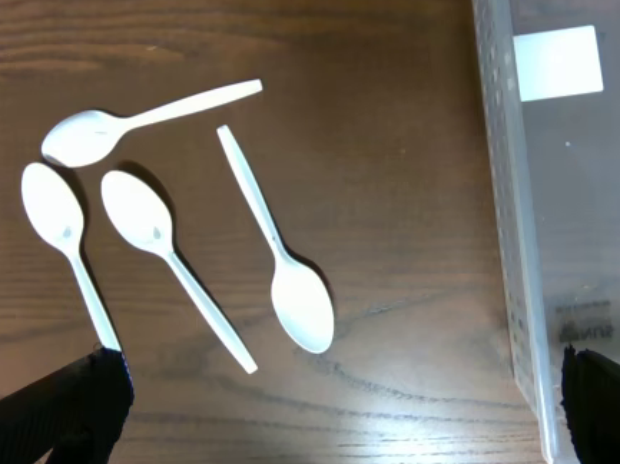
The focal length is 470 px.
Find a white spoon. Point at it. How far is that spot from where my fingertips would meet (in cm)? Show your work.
Where the fingertips would meet: pixel (335, 376), depth ≈ 9.5 cm
White spoon: pixel (47, 196), depth ≈ 32.7 cm
Ahead = object depth − fingertip depth = 32.7 − 9.5 = 23.2 cm
Right of the fingertips ≈ -20.6 cm
Down from the fingertips ≈ -4.4 cm
Straight-line distance = √(ahead² + right² + down²) = √(23.2² + (-20.6)² + (-4.4)²) = 31.3 cm
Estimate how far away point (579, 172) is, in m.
0.310
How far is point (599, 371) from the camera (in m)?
0.081
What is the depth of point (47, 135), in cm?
33.5
